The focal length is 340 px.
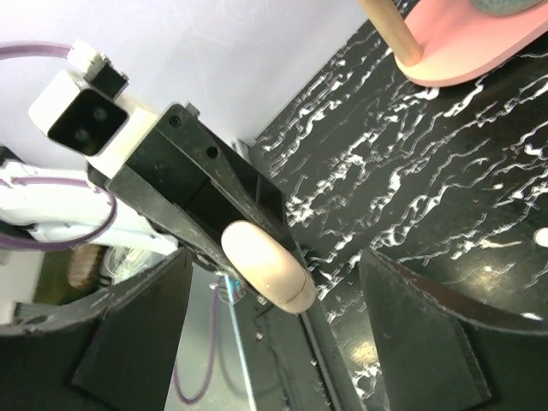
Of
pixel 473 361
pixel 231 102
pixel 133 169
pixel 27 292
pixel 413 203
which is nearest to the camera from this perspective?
pixel 473 361

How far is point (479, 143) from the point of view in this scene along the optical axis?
38.8cm

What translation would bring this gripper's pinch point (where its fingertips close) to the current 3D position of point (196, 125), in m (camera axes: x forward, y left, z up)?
(0.065, 0.050, 0.073)

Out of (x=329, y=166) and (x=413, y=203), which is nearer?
(x=413, y=203)

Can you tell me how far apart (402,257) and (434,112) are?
199 mm

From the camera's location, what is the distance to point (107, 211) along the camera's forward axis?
38.4 cm

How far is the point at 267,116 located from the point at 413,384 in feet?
2.229

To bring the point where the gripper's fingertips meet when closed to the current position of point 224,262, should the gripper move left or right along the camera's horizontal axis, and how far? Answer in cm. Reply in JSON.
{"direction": "left", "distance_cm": 2.8}

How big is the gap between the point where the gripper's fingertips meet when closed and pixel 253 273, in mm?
14

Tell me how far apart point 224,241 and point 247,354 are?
16.30 inches

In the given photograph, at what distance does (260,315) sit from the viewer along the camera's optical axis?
1.738ft

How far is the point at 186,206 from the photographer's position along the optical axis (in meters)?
0.240

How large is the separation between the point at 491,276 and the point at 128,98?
364mm

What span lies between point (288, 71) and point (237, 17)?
142 mm

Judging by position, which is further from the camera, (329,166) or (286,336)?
(329,166)

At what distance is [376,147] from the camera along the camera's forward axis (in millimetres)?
492

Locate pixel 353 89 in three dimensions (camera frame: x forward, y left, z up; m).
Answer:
(0.568, -0.129, 0.203)

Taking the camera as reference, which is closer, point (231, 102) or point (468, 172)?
point (468, 172)

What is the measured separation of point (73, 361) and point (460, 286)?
1.221ft

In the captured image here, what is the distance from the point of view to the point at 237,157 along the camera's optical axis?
0.236 m

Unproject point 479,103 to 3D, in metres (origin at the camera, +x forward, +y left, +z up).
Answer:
(0.405, -0.246, 0.129)

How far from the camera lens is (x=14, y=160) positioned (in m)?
0.388

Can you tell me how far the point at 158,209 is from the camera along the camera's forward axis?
0.692 ft

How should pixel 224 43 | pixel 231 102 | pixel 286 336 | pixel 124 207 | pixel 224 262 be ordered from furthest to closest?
pixel 231 102 > pixel 224 43 > pixel 286 336 > pixel 124 207 > pixel 224 262

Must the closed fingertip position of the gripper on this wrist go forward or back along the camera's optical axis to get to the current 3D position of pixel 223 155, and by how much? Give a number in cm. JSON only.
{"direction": "forward", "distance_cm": 6.0}

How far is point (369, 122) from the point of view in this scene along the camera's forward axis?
517 millimetres

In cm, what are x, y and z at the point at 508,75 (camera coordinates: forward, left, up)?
(39.1, -27.3, 15.8)
